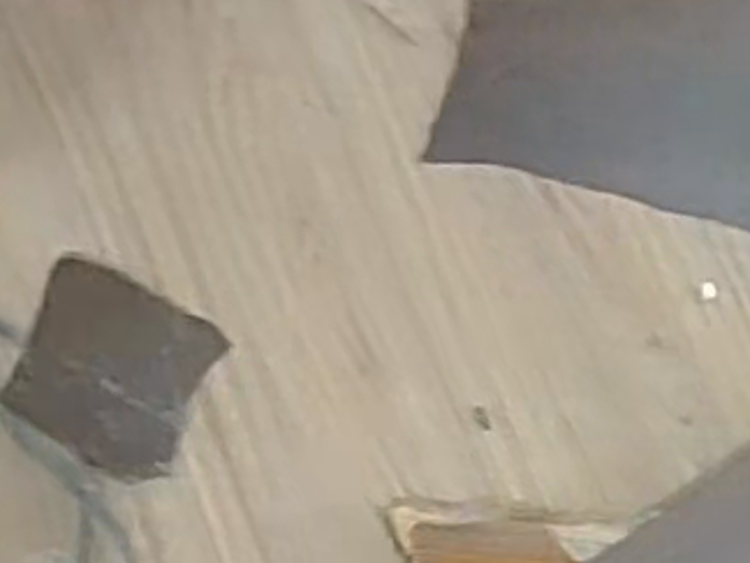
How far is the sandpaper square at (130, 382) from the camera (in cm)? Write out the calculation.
Opposite edges: (25, 338), (190, 418)
Actual size ≈ 10.4 cm
Apparent size = √((190 − 25)² + (418 − 338)²) = 183 px
Focal length ≈ 1290 px
Distance from the camera = focal length × actual size ÷ apparent size = 1290 × 10.4 ÷ 183 = 73.3 cm
